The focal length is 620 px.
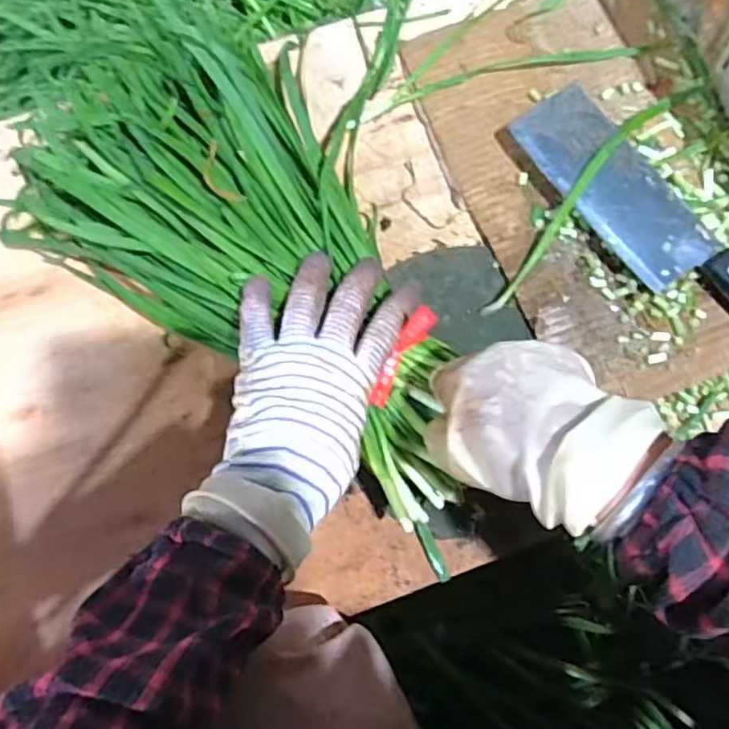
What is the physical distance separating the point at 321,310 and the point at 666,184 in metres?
0.28

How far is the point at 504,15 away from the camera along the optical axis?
0.52 meters

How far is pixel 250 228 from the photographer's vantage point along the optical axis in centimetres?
42.4

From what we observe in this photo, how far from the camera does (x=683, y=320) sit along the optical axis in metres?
0.43

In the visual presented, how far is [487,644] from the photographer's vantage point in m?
0.47

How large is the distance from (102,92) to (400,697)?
0.47 meters

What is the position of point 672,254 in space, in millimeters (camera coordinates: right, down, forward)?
(225, -80, 437)

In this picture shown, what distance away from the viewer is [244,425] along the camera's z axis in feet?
1.16

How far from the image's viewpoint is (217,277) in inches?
16.53

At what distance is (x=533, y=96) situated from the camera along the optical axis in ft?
1.62

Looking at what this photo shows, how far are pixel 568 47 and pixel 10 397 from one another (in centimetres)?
51.1

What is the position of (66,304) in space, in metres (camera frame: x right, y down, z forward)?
(-0.221, -0.045, 0.481)

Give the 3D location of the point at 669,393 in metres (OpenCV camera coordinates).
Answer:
(0.220, 0.021, 0.430)

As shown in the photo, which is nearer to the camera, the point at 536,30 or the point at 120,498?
the point at 120,498

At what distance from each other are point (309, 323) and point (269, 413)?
2.55 inches

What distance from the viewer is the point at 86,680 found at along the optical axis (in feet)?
0.79

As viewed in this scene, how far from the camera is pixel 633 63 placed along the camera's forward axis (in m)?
0.49

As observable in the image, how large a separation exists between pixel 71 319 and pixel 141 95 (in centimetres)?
17.3

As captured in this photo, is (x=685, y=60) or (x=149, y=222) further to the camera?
(x=685, y=60)

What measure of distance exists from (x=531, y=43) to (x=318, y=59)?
0.18 meters

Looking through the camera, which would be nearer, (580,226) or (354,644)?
(354,644)

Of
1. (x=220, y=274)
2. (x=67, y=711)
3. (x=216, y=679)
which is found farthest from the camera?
(x=220, y=274)

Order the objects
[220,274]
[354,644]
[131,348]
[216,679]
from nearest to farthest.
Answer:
[216,679] → [354,644] → [220,274] → [131,348]
